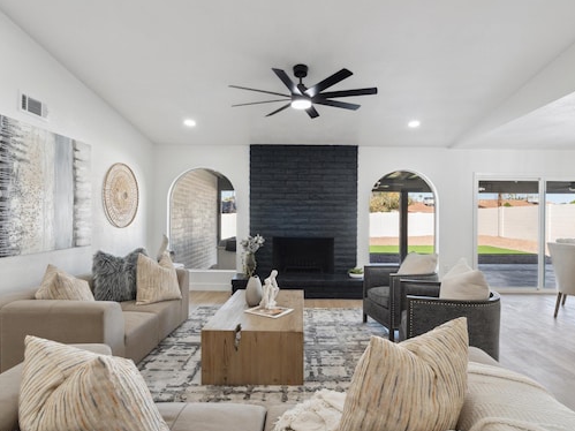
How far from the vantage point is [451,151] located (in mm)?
5682

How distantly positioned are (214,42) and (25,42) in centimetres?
163

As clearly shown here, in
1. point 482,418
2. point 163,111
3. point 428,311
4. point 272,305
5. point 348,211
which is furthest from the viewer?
point 348,211

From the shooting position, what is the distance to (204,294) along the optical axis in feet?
18.2

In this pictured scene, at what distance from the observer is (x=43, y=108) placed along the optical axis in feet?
10.7

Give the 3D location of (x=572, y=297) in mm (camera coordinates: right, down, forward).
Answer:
(4497, 1300, 5052)

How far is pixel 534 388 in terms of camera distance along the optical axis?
105cm

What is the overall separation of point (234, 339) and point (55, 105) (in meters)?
2.92

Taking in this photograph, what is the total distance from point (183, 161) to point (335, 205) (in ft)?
8.97

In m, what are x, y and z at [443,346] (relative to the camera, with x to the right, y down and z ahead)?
(0.48, 0.40, 1.00)

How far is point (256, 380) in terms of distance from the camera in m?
2.49

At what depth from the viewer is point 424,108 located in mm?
4384

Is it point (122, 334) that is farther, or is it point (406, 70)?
point (406, 70)

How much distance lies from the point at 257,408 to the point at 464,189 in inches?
213

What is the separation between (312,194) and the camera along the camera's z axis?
5.77 metres

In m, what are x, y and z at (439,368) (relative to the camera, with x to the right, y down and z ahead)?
(0.44, 0.44, 0.94)

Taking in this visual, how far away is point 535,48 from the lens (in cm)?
307

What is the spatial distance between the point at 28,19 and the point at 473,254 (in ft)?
21.0

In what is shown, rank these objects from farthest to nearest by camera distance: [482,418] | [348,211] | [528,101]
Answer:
[348,211] → [528,101] → [482,418]

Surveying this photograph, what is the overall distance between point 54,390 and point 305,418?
0.83 meters

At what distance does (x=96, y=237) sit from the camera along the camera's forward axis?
13.7 ft

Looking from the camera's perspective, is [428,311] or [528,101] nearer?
[428,311]
